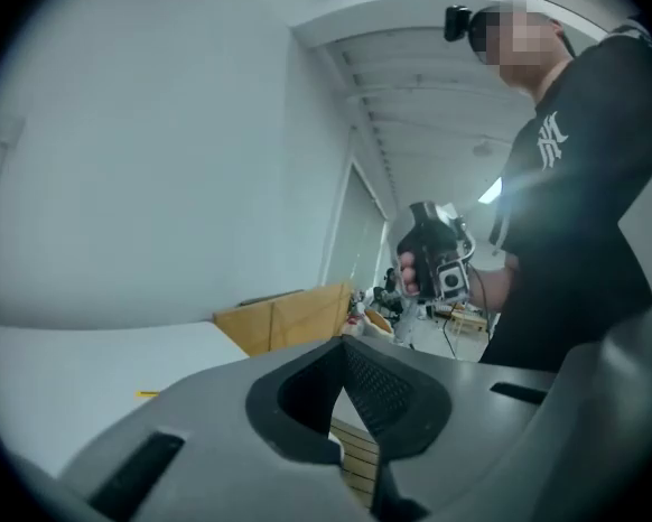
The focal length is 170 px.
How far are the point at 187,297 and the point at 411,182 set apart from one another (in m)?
2.904

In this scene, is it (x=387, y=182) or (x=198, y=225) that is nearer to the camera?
(x=198, y=225)

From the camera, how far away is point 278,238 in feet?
3.507

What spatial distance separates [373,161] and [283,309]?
203.7 centimetres

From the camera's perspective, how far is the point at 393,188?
2614 millimetres

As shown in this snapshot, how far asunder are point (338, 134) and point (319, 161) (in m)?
0.461

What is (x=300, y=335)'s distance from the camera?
1364 mm

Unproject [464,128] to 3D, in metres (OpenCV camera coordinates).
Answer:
(1.375, -1.304, 1.092)

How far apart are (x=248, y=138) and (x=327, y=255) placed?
1.224 meters

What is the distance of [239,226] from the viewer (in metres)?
0.803

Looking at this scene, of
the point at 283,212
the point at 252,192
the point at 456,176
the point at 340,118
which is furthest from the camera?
the point at 456,176

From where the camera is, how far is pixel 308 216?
1320 millimetres

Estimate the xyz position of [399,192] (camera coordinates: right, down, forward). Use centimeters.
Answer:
(128.5, -120.1, 266.8)

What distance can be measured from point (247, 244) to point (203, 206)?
0.998 feet

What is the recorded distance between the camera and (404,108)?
3.692 ft

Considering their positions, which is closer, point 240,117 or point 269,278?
point 240,117

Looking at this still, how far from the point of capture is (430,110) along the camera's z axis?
1057 mm

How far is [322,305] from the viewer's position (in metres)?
1.629

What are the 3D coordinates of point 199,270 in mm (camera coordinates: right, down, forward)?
(-562, 49, 660)

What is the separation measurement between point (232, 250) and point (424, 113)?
1954mm

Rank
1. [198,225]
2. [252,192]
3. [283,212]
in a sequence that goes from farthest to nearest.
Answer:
[283,212], [252,192], [198,225]

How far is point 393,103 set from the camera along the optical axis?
111.0cm

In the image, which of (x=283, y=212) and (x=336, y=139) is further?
(x=336, y=139)
